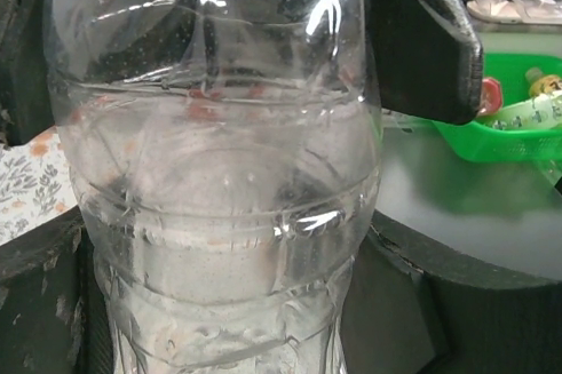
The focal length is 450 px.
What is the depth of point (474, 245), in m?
0.666
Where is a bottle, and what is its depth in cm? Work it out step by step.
Pixel: (556, 109)
Edge pixels: (537, 96), (540, 128)
Apparent span = sqrt((540 - 537)^2 + (128 - 96)^2) = 32 px
Real span: about 5.7 cm
Depth = focal length * real span / apparent span = 450 * 5.7 / 32 = 80.2 cm
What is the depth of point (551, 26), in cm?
97.0
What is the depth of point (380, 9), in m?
0.088
